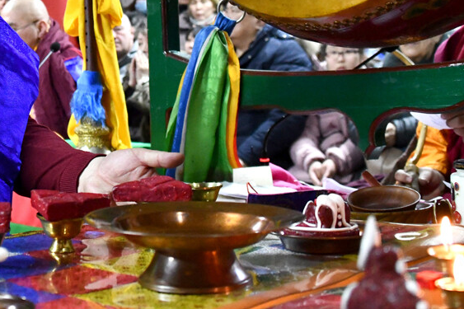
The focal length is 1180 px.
1. Tell me the distance from the viewpoint to the small copper bowl seen at 383,199.
A. 1.24m
B. 1.89m
C. 0.81m
B
2. Could you work out the distance between the small copper bowl seen at 383,199 and the tall brass pedestal bowl seen at 194,241?
A. 0.64m
B. 0.09m
C. 0.33m
D. 0.17m
A
3. Let me know the length of the tall brass pedestal bowl seen at 194,241.
A. 0.25m
B. 0.52m
A
4. How long is the small copper bowl seen at 383,199 from one end to the other?
A. 0.11m
B. 0.05m
C. 0.03m
A
5. Which is nearer to the camera, would you say: the man wearing eyeglasses seen at 49,58 or the tall brass pedestal bowl seen at 194,241?
A. the man wearing eyeglasses
B. the tall brass pedestal bowl
B
